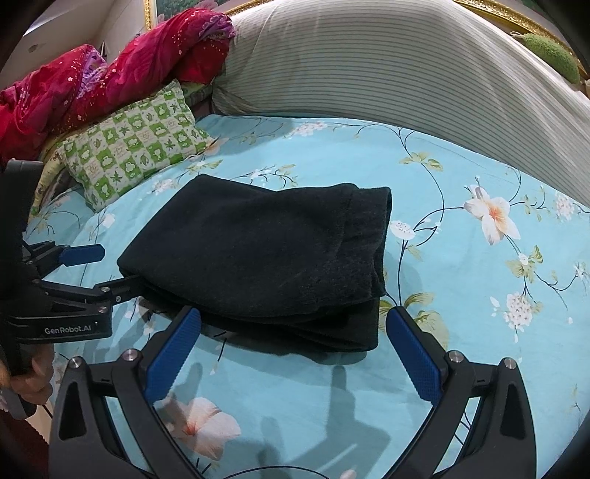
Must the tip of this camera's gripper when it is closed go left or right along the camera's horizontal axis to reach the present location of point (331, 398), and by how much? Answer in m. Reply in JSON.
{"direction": "right", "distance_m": 0.028}

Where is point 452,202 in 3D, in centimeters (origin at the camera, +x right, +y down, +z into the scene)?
(22.8, -5.9, 26.2)

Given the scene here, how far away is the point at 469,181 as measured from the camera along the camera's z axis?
27.8cm

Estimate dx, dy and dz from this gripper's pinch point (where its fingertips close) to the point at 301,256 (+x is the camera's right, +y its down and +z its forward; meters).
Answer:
(0.006, -0.027, 0.037)

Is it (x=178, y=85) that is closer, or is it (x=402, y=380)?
(x=402, y=380)

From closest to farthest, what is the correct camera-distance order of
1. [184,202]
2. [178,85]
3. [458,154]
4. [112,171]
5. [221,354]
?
[221,354] → [184,202] → [458,154] → [112,171] → [178,85]

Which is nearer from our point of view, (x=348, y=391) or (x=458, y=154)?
(x=348, y=391)

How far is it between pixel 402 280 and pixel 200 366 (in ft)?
0.663

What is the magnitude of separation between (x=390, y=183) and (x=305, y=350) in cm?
25.5

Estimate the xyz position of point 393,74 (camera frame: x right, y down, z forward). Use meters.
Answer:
(0.195, -0.327, 0.316)

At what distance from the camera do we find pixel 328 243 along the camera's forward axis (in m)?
0.169

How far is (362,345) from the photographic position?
0.467 feet

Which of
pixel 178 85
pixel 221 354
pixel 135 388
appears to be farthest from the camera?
pixel 178 85

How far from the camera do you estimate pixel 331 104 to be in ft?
1.438

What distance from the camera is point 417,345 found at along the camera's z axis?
76mm

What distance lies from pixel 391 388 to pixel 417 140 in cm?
39.7

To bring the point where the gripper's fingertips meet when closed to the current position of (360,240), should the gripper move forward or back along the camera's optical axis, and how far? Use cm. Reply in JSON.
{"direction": "forward", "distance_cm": 2.2}

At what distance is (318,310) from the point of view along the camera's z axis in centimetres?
13.6

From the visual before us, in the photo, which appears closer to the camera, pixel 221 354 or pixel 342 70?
pixel 221 354

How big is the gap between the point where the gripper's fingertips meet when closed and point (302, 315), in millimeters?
16

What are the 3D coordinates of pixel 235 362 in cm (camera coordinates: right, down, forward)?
(-4.8, 10.0, 16.9)

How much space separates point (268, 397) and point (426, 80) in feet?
1.713

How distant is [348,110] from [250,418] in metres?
0.543

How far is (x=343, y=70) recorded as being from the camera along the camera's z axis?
36.4 centimetres

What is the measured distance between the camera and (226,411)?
134mm

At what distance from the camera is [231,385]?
0.500 ft

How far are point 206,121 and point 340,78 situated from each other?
16.84 inches
